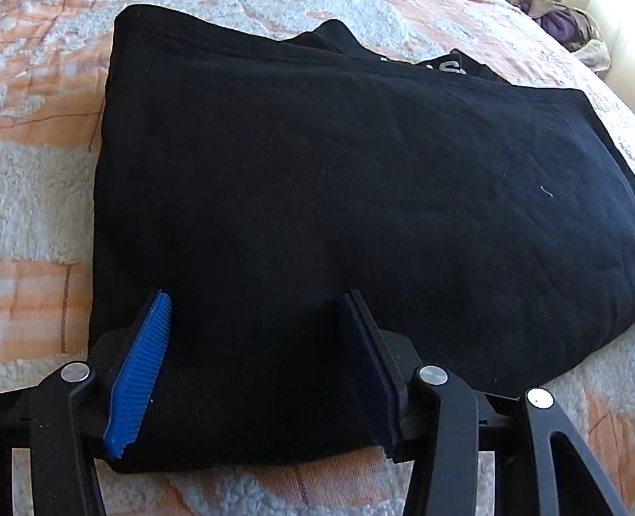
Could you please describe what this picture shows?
A folded black piece of fabric lies on an orange and white textured cover, with a gripper's two fingers at the bottom of the view.
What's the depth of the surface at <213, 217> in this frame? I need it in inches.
approximately 5.0 inches
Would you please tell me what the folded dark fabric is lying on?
It is lying on an orange and white textured cover.
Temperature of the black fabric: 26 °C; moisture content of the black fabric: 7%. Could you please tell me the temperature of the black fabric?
26 °C
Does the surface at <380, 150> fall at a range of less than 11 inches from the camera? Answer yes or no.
yes
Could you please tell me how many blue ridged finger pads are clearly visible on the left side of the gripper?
There is one.
